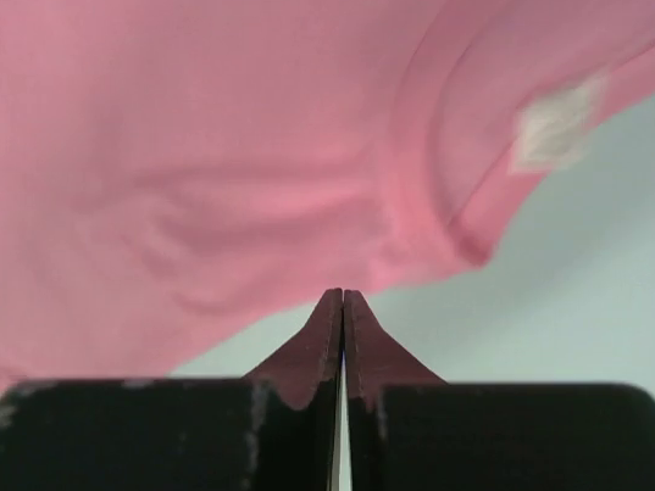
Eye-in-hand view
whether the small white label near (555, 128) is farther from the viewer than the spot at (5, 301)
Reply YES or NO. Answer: NO
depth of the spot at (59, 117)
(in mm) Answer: 227 millimetres
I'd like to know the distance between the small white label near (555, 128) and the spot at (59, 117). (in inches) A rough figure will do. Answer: 9 inches
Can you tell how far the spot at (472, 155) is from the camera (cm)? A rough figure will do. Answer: 22 centimetres
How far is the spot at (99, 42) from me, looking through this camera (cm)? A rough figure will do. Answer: 21 centimetres
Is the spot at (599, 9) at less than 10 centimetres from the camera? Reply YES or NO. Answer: NO
